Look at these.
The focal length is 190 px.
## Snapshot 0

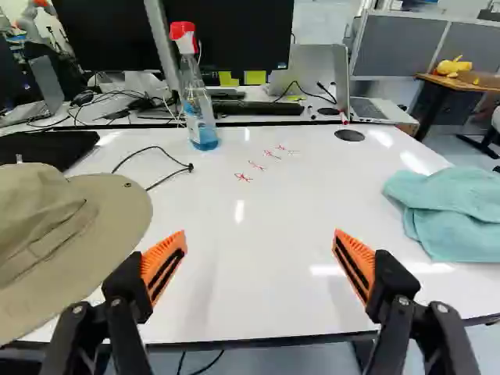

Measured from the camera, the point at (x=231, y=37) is 60 cm away.
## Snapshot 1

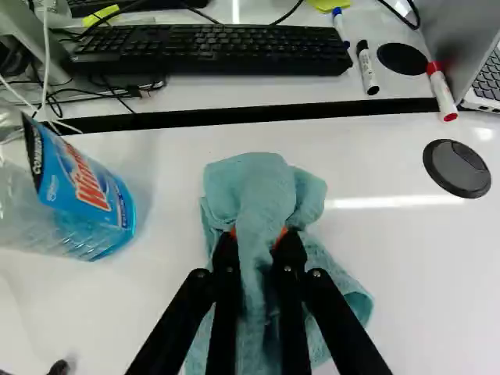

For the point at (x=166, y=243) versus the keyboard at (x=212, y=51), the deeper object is the keyboard at (x=212, y=51).
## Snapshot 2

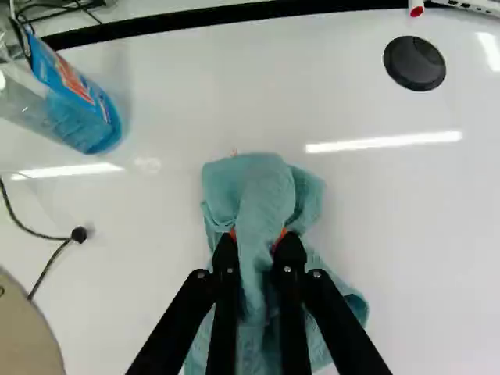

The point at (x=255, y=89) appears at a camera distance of 25 cm.
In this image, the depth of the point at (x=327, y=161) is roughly 24 cm.
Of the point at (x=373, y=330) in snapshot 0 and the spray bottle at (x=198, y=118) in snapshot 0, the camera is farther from the spray bottle at (x=198, y=118) in snapshot 0.
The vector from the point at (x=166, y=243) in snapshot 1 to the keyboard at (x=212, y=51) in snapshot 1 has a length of 29 cm.
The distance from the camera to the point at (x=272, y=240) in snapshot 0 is 28 cm.
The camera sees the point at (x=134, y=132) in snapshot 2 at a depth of 25 cm.
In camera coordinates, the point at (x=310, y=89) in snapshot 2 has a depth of 25 cm.
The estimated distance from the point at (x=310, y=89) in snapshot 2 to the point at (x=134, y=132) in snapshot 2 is 24 cm.
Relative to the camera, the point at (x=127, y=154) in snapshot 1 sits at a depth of 25 cm.
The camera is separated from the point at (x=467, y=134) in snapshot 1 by 26 cm.
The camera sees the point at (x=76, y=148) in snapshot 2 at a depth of 21 cm.
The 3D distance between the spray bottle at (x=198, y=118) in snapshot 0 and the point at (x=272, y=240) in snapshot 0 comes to 33 cm.
